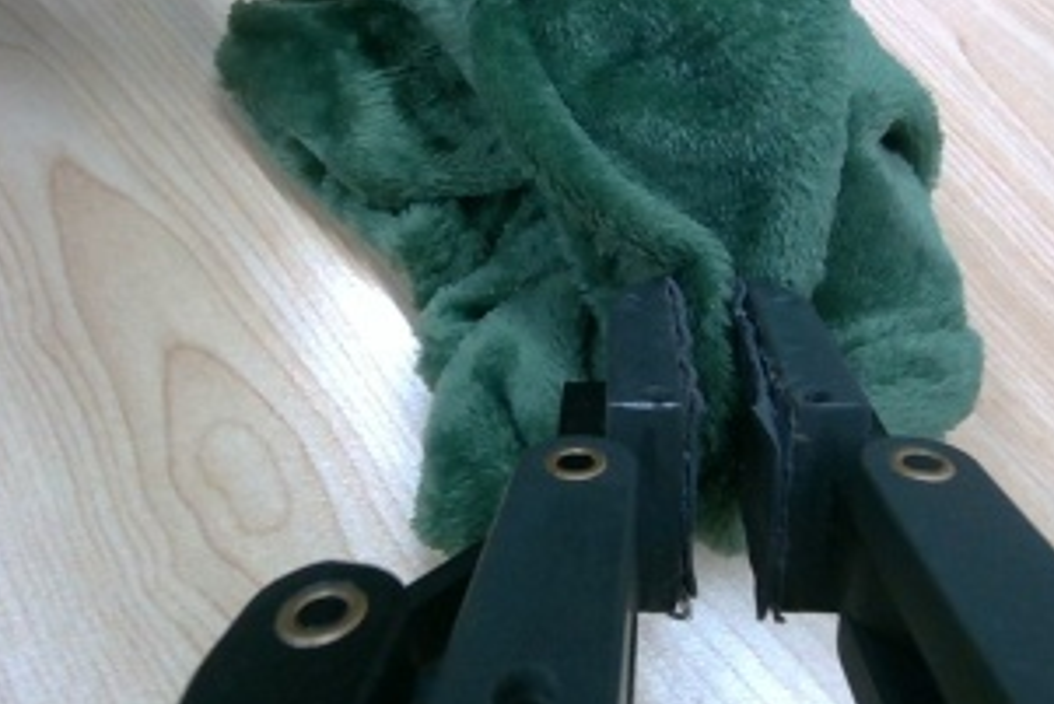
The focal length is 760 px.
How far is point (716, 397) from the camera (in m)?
0.092
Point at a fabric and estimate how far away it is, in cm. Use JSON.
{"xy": [583, 113], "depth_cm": 10.0}
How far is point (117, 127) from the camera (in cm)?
17.7
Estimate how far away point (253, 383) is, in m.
0.152
